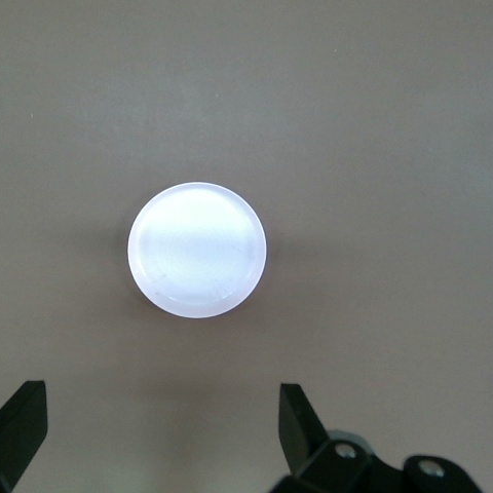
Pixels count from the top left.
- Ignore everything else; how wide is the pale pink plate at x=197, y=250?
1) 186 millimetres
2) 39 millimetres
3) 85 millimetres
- 1) 186 millimetres
